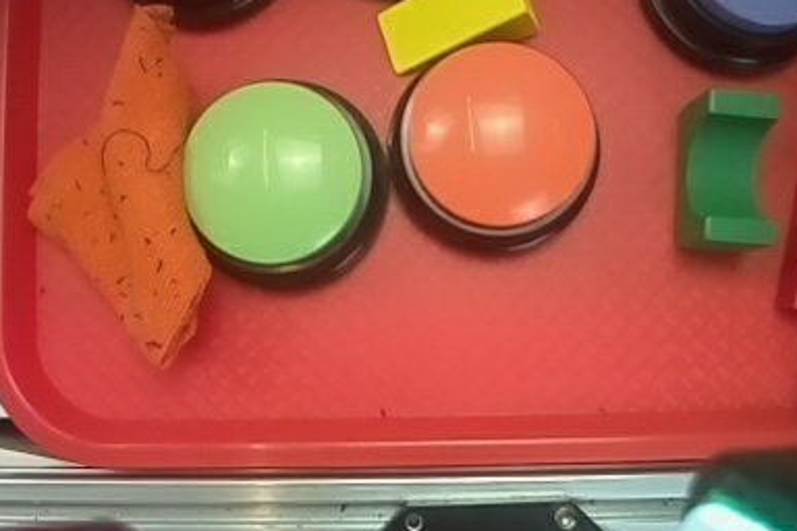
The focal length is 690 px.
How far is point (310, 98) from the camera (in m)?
0.26
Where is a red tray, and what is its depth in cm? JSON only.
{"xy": [484, 384], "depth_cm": 29.1}
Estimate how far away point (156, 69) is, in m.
0.25
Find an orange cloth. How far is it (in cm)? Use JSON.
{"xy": [129, 216], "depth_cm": 25.2}
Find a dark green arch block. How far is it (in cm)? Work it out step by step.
Pixel: (727, 173)
Endpoints: (727, 252), (729, 92)
Apparent size = √((729 − 727)² + (252 − 92)²) = 160 px
Actual size ≈ 6.3 cm
Distance from the camera = focal length × actual size / apparent size = 690 × 6.3 / 160 = 27.2 cm
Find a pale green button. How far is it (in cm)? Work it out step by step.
Pixel: (277, 177)
Endpoints: (279, 81), (279, 281)
Apparent size = 281 − 81 = 200 px
Actual size ≈ 7.6 cm
Distance from the camera = focal length × actual size / apparent size = 690 × 7.6 / 200 = 26.2 cm
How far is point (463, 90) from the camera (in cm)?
26.0
